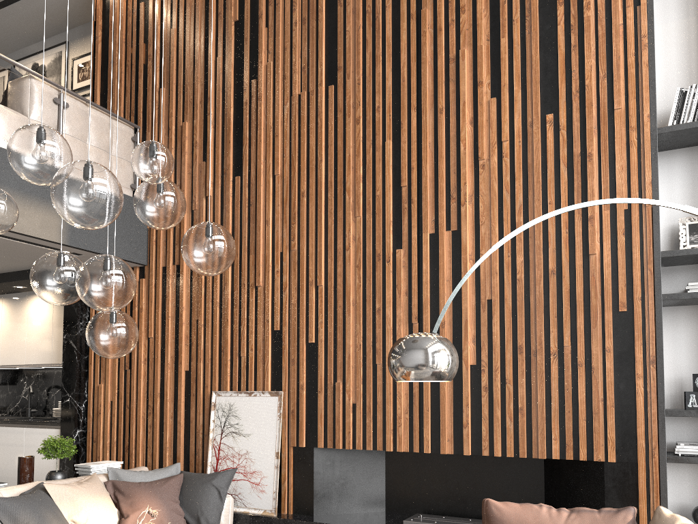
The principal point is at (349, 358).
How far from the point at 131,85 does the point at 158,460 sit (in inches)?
145

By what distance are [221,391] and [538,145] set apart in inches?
124

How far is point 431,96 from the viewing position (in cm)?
446

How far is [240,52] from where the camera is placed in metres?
5.31

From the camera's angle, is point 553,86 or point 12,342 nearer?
point 553,86

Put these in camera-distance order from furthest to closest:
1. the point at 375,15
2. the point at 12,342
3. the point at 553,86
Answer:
the point at 12,342
the point at 375,15
the point at 553,86

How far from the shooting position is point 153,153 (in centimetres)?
231

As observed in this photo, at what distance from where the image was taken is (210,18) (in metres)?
5.43

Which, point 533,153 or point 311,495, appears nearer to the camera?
point 533,153

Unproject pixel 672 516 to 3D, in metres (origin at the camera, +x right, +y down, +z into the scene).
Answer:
(1.50, 0.73, 2.77)

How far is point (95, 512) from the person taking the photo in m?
4.11

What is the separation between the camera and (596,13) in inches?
156

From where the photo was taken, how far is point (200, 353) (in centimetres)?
530

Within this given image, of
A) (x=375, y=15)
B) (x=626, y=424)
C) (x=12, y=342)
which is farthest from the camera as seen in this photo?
(x=12, y=342)

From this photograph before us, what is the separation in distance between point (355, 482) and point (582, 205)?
9.62 feet

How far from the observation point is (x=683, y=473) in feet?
13.2

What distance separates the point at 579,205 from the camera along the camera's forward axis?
272 cm

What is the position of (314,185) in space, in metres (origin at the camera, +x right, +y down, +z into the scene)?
(-0.28, -1.42, 4.87)

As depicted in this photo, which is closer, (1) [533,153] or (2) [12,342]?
(1) [533,153]

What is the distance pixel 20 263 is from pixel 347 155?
3.25 metres

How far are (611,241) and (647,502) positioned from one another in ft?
5.45

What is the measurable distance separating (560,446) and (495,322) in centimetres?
93

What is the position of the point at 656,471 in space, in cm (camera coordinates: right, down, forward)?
(188, 69, 366)
